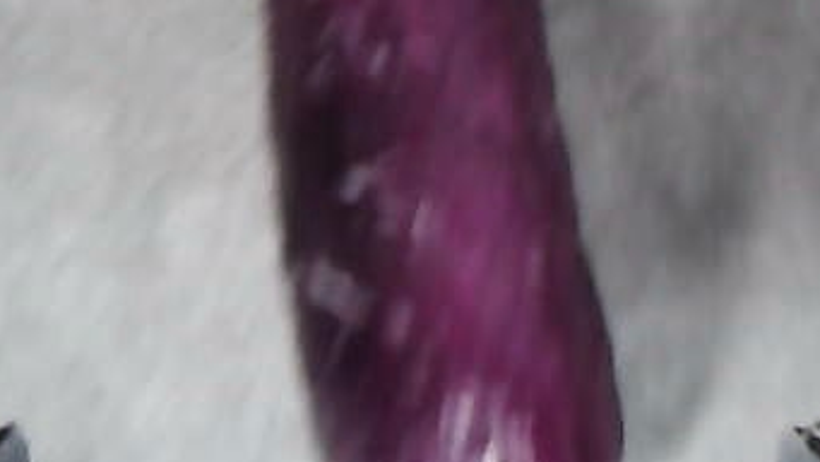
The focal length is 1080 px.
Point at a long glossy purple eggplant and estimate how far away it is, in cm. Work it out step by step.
Pixel: (448, 306)
Edge pixels: (280, 155), (553, 114)
Apparent size = sqrt((553 - 280)**2 + (155 - 114)**2) = 276 px
Physical size ~ 3.5 cm
Distance from the camera = focal length * physical size / apparent size = 1080 * 3.5 / 276 = 13.7 cm
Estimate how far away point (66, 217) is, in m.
0.177
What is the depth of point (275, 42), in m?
0.136
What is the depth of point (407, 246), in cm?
12.8
